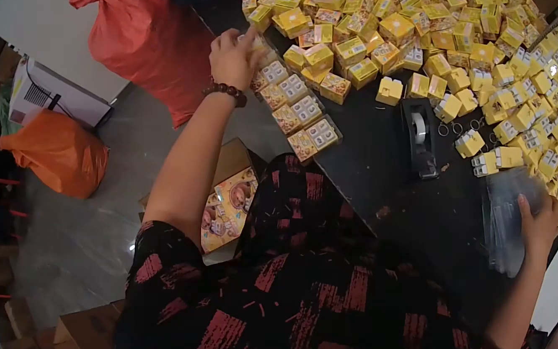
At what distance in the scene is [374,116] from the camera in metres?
0.48

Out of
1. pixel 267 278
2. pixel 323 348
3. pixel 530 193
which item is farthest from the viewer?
pixel 530 193

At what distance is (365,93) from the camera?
48.5 cm

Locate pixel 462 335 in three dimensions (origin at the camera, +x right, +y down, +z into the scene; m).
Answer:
(0.196, 0.187, 0.192)

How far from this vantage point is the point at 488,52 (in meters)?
0.33

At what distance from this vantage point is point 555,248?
0.32 metres

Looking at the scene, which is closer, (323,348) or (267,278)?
(323,348)

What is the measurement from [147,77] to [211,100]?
68.0 cm

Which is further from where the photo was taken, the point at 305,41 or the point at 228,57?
the point at 305,41

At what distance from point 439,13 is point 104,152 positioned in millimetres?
1744

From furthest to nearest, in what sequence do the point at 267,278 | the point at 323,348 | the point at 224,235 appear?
the point at 224,235
the point at 267,278
the point at 323,348

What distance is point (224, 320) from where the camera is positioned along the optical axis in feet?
0.69

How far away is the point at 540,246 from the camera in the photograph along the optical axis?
24.2cm

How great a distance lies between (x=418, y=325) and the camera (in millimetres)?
211

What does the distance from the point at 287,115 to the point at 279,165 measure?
0.477 feet

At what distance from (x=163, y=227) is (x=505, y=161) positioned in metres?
0.61

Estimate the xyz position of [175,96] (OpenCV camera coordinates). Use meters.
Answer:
(-0.479, -0.341, 1.069)

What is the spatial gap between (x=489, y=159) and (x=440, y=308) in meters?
0.32

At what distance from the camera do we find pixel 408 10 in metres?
0.36

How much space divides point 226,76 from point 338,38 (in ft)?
0.75

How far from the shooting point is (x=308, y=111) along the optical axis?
453 mm

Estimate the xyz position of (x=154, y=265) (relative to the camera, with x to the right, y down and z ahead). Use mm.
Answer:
(-144, 100, 254)

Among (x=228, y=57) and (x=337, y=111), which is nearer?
(x=228, y=57)
